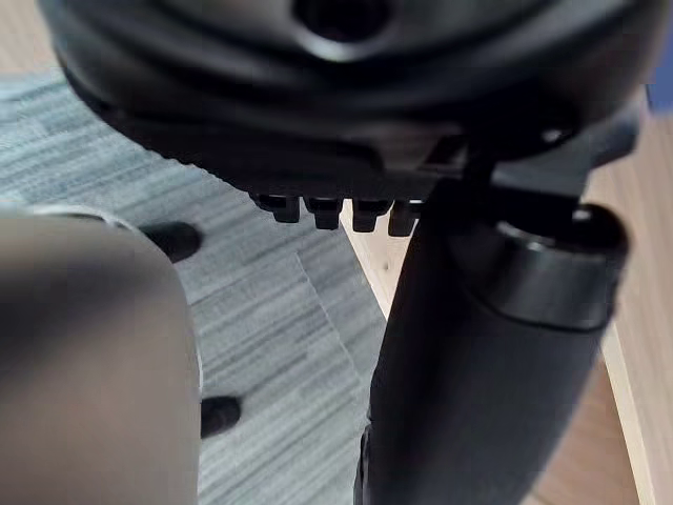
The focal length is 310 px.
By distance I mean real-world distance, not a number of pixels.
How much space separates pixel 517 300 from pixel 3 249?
0.116 m

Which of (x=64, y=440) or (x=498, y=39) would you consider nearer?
(x=498, y=39)

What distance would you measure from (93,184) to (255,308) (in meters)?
0.314

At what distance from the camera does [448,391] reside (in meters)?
0.055

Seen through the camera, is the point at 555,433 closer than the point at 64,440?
Yes

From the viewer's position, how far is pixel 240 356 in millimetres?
579

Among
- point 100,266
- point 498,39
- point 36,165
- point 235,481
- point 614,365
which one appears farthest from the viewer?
point 235,481

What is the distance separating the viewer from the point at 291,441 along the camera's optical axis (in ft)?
2.079

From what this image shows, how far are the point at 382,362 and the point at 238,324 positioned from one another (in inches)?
21.66

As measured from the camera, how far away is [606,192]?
0.234 metres

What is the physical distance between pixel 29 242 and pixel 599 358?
40.3 cm

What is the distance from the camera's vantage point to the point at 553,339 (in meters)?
0.045

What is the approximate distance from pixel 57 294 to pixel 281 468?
2.236ft

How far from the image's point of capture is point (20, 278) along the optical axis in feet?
0.240

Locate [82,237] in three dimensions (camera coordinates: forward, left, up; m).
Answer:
(0.093, 0.080, 0.010)

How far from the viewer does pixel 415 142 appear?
0.048m

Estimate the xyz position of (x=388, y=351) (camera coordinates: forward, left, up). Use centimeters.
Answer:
(6.8, -0.8, -1.8)

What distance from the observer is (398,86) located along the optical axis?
0.042 metres

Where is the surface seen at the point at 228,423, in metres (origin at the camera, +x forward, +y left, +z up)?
(0.573, 0.223, -0.283)

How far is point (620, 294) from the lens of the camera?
0.832 ft

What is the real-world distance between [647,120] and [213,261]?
0.575m

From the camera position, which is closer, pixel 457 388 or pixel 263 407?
pixel 457 388

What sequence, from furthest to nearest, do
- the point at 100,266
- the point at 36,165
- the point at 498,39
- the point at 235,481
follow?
the point at 235,481, the point at 36,165, the point at 100,266, the point at 498,39
